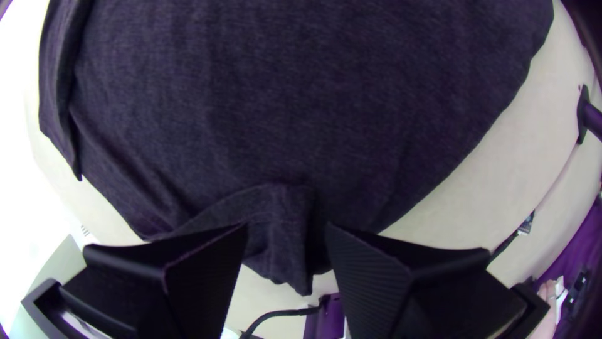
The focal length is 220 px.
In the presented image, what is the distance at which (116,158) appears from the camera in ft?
0.482

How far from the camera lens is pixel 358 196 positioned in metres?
0.122

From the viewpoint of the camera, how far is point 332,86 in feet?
0.309

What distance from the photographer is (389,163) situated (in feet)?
0.355

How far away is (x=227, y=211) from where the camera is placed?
139 mm

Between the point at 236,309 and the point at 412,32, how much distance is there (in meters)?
0.356

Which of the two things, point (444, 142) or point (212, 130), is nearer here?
point (444, 142)

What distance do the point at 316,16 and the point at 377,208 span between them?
109 mm

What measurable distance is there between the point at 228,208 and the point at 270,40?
104mm

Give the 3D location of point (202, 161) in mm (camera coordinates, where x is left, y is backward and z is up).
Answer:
(54, -133, 8)

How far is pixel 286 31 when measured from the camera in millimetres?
83

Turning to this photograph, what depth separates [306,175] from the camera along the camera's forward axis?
0.401 ft

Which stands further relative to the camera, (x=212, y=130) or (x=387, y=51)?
(x=212, y=130)

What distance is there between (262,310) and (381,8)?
32.3 cm

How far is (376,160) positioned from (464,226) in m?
0.102

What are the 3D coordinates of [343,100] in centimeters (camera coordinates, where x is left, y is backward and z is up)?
(-2.8, -9.7, 3.5)

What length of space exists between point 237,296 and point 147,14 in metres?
0.294

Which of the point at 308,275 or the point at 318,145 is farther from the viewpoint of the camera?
the point at 308,275

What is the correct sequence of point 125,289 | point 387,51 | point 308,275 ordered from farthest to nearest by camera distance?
point 308,275 → point 387,51 → point 125,289

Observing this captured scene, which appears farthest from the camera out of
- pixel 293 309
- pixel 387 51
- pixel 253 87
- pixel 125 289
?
pixel 293 309

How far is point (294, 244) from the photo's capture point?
12.5 centimetres

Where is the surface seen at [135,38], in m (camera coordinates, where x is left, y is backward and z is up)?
(0.095, -0.091, 0.085)

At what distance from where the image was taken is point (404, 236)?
0.446 ft
